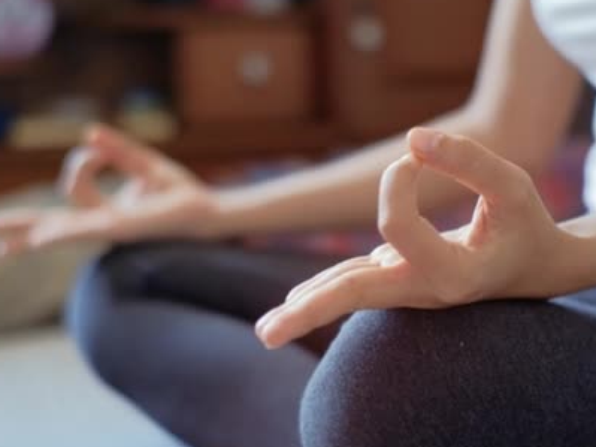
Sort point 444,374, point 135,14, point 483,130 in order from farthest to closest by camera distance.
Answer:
1. point 135,14
2. point 483,130
3. point 444,374

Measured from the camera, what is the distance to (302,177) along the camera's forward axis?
113cm

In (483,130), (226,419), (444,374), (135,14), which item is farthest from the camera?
(135,14)

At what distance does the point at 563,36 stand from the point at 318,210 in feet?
0.85

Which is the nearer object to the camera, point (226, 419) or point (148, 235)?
point (226, 419)

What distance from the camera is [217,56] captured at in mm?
2187

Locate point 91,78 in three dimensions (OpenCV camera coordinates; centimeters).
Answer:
(-36, -25, 234)

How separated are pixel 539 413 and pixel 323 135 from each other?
5.27 feet

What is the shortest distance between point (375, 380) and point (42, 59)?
166 cm

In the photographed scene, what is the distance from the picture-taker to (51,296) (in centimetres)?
172

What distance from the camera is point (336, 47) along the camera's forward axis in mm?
2227

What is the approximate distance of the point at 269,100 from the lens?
7.34ft

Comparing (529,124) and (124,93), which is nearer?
(529,124)

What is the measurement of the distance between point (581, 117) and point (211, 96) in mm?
690

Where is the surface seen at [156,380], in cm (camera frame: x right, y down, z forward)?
(-10, 11, 96)

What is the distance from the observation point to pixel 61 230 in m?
1.07

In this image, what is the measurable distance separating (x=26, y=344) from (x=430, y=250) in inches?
44.2

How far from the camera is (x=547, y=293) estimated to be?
661 mm

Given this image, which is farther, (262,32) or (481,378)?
(262,32)

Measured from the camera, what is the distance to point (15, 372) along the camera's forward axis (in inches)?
58.5

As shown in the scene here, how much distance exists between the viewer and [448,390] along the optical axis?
0.62 m

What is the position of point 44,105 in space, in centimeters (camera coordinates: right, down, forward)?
(-43, -20, 230)

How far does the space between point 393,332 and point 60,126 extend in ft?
5.24
